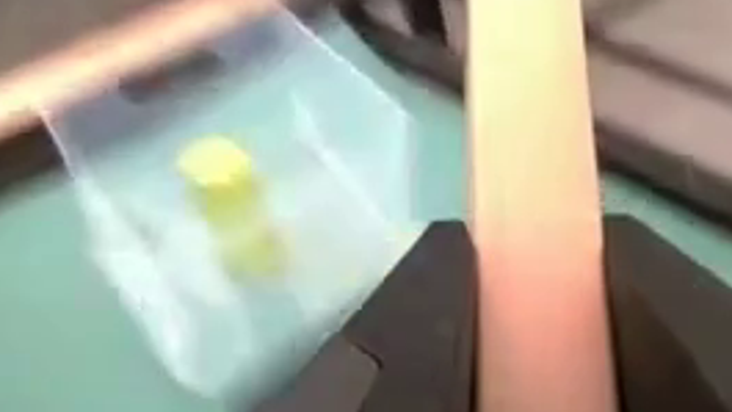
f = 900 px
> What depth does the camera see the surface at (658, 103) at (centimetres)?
Approximately 192.7 cm
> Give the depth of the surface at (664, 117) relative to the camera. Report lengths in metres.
Approximately 1.879 m
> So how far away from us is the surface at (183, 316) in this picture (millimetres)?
Approximately 369 mm
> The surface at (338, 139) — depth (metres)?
Approximately 0.492 m
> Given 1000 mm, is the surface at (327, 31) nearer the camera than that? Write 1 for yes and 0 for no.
1
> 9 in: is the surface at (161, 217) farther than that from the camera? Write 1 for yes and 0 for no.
1
